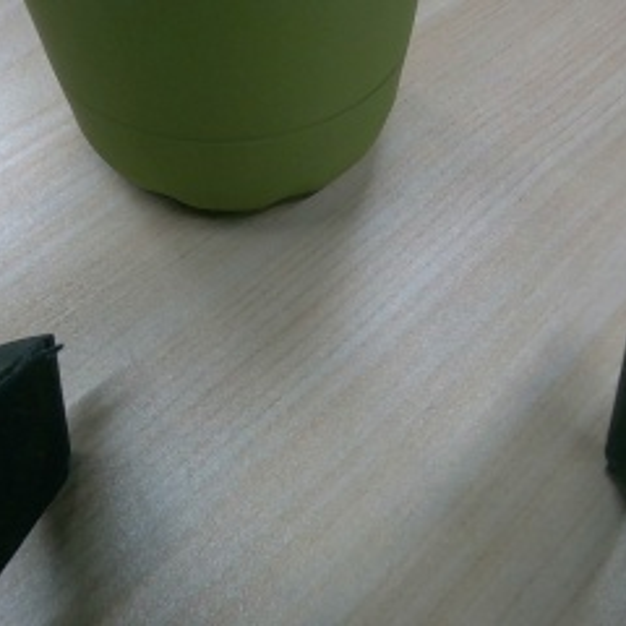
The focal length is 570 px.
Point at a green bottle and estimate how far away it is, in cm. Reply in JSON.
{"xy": [233, 92], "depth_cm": 8.8}
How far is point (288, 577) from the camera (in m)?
0.089
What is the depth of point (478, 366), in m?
0.105
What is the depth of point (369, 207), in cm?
12.2
